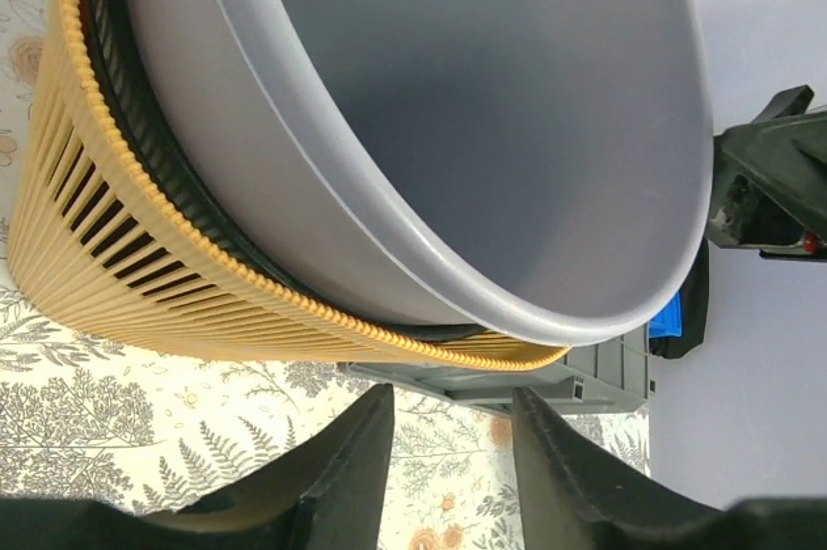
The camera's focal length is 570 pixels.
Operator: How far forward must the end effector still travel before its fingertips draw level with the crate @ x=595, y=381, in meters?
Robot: 0.213 meters
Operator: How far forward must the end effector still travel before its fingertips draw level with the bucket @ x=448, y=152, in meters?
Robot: 0.186 meters
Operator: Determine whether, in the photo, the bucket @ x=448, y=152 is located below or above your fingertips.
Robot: above
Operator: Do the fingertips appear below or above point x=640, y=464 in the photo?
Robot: above
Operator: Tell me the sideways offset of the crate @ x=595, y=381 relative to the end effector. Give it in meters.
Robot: right by 0.127 meters
